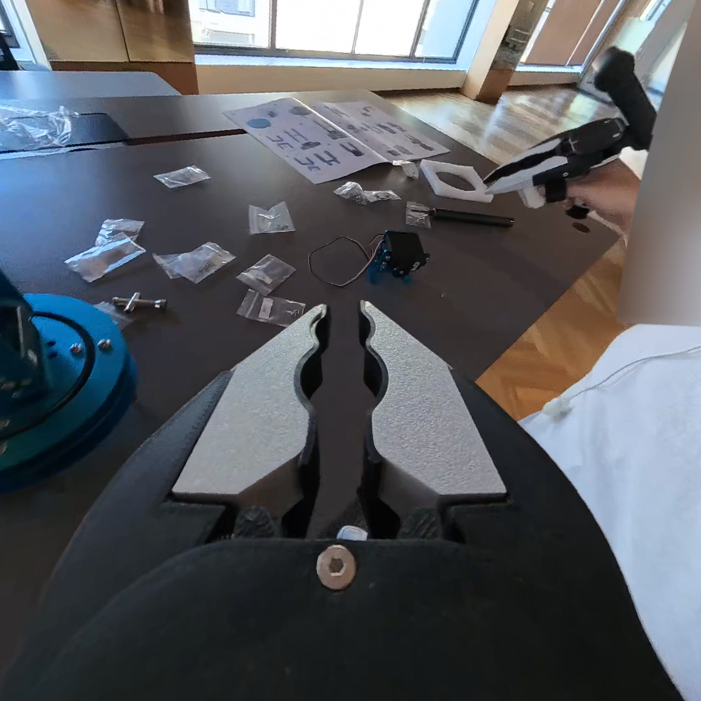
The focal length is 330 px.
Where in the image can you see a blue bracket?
[377, 267]

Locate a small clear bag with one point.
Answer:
(270, 309)

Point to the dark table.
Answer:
(191, 351)

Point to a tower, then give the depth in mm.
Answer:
(16, 390), 169 mm

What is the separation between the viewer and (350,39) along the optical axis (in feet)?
12.661

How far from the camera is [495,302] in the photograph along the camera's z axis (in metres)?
0.446

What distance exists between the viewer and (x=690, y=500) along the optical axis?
0.627ft

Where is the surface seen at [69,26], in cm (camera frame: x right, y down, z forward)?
(-175.4, -203.6, 195.5)

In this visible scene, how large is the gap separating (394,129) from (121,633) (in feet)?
3.010

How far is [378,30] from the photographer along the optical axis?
4011 millimetres

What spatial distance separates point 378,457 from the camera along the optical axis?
7.2 cm

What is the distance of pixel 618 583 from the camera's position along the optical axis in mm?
54

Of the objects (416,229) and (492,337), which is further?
(416,229)

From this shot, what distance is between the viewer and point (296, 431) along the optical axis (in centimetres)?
7.8

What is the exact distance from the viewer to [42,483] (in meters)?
0.221

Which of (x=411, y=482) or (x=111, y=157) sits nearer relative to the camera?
(x=411, y=482)

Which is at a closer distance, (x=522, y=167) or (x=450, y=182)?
(x=522, y=167)

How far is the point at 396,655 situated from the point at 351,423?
9.98 inches

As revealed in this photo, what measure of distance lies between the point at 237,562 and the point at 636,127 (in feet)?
1.817

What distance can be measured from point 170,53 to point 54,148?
9.391 feet

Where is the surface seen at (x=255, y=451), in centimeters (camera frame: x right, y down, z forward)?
(-2.1, 2.2, 7.3)
